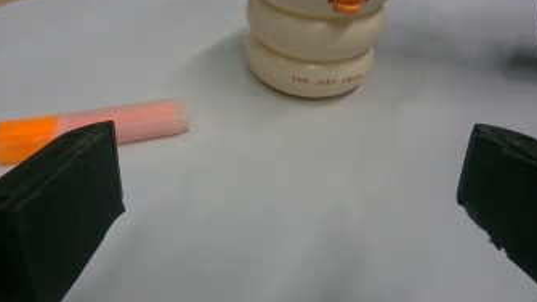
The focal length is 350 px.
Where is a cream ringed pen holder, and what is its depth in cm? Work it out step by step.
Pixel: (316, 20)
Edges: (247, 11), (383, 15)
Size in the image = √((383 - 247)² + (15 - 11)²) = 136 px
Real size ≈ 9.4 cm
Depth = focal length × real size / size in the image = 350 × 9.4 / 136 = 24.2 cm
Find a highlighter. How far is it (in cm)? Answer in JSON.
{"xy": [149, 119], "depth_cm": 22.4}
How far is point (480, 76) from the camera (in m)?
0.30
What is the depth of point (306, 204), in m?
0.20
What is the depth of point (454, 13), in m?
0.40
